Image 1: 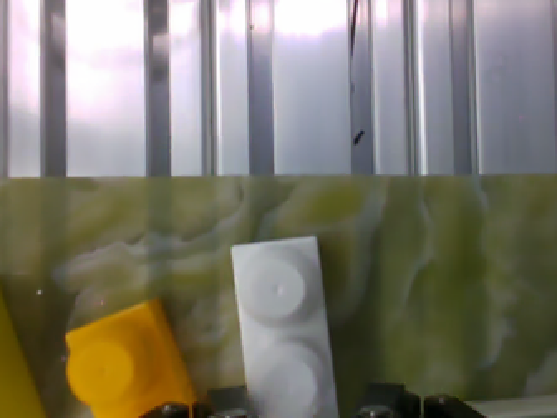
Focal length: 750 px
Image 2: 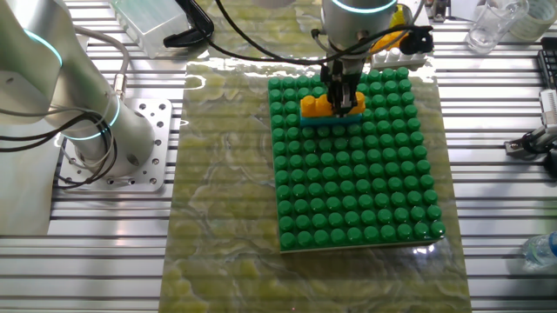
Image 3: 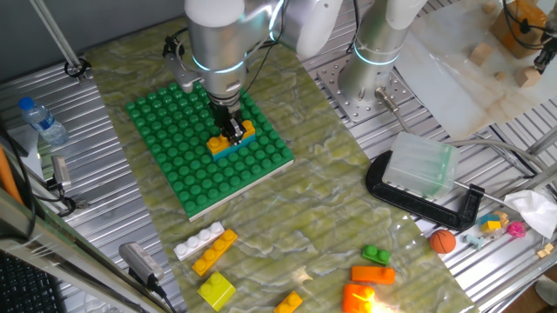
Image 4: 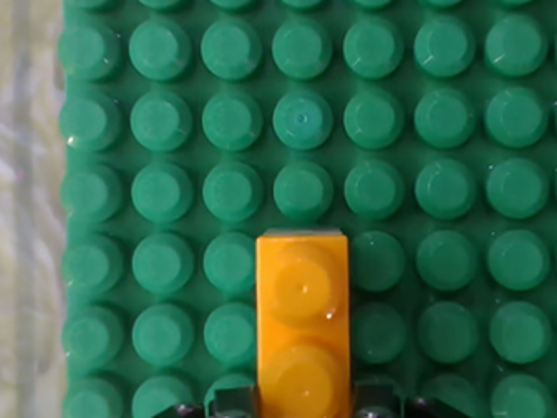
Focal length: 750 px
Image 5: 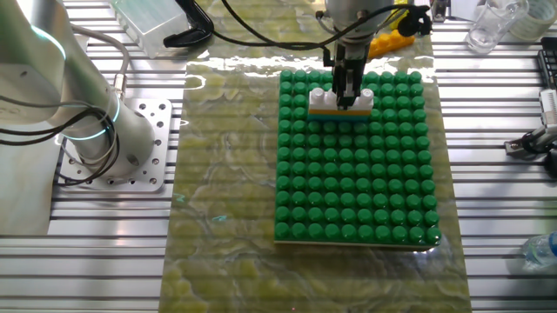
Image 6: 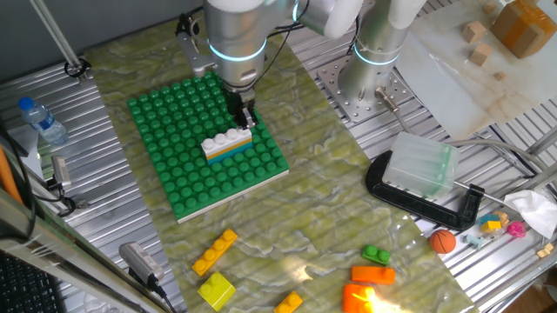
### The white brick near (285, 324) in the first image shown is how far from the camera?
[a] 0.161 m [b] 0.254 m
[b]

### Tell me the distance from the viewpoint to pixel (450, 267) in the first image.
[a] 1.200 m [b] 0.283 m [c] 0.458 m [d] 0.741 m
[b]

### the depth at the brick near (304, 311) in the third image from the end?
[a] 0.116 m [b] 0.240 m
[b]

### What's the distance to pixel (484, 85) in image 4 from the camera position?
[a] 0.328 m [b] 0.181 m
[a]

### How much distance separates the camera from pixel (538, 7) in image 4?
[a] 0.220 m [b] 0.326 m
[b]

